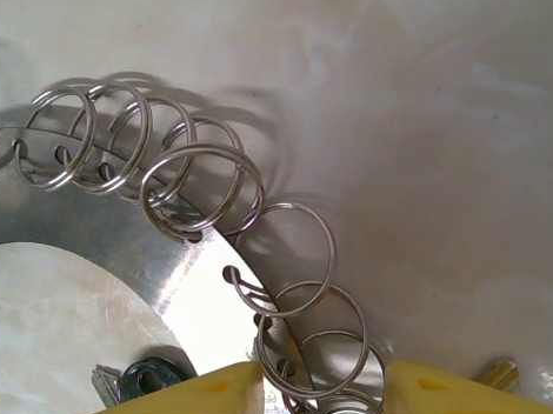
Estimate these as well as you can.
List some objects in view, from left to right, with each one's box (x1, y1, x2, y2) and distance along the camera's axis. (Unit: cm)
1. round silver metal object: [13, 86, 98, 192], 10.4 cm
2. round silver metal object: [229, 202, 337, 319], 9.6 cm

